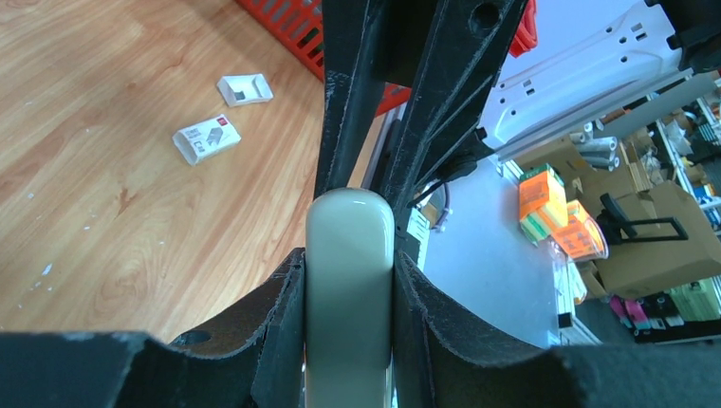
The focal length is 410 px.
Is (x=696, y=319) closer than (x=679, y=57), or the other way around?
(x=679, y=57)

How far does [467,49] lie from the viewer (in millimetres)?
123

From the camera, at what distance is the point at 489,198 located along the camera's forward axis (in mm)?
772

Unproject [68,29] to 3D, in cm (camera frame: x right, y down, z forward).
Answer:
(-24.7, -14.8, 34.1)

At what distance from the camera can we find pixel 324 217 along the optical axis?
12.5cm

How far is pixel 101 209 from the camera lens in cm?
30.7

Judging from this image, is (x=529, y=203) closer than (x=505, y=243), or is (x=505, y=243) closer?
(x=505, y=243)

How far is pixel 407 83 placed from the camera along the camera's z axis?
182 millimetres

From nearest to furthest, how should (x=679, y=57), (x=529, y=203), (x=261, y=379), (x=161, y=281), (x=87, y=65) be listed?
(x=261, y=379) → (x=161, y=281) → (x=87, y=65) → (x=679, y=57) → (x=529, y=203)

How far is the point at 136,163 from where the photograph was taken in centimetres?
33.9

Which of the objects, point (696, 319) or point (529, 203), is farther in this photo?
point (696, 319)

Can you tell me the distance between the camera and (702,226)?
8.374ft

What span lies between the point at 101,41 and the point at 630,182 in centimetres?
302.3

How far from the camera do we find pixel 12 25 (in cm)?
31.2

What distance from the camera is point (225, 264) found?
36.2cm

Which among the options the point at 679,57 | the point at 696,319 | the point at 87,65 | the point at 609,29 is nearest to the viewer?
the point at 87,65

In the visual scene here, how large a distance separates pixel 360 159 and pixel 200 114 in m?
0.222

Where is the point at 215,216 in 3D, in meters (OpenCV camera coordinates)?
(-0.132, 0.012, 0.372)

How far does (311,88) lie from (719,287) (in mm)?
4027

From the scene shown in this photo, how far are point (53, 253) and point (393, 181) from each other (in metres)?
0.264

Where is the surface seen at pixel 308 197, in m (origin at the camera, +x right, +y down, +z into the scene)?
(-0.058, -0.007, 0.462)

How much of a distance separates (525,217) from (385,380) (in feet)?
2.545

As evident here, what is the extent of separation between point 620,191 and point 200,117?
292.3 cm
